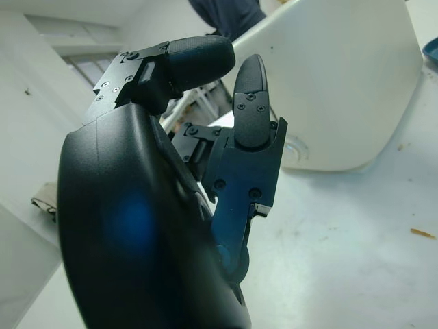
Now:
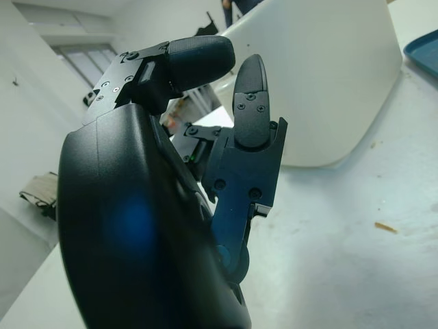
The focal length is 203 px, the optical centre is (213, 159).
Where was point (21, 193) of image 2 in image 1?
[33, 200]
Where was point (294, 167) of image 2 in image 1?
[318, 172]
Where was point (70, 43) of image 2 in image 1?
[80, 53]
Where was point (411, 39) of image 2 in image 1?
[430, 39]
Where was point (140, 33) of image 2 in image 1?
[147, 41]
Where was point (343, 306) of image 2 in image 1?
[382, 317]
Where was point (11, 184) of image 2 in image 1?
[21, 190]
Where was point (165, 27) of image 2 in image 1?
[171, 35]
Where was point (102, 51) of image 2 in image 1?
[110, 60]
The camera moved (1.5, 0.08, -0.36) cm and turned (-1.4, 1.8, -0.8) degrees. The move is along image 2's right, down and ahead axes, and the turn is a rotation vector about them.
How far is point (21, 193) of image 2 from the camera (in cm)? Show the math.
Same point in image 1: (33, 200)
Lens distortion: small
Without the rotation = (33, 200) rotated by (1.4, -1.8, 0.8) degrees = (22, 193)
Disparity in x = 22 - 21 = 1 px, too small to triangulate
Depth ≈ 197.0 cm
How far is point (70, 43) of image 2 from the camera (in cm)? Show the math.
Same point in image 1: (80, 53)
Lens distortion: small
Without the rotation = (80, 53) rotated by (1.4, -1.8, 0.8) degrees = (70, 42)
Disparity in y = 42 - 43 = -1 px, too small to triangulate
Depth ≈ 343.4 cm
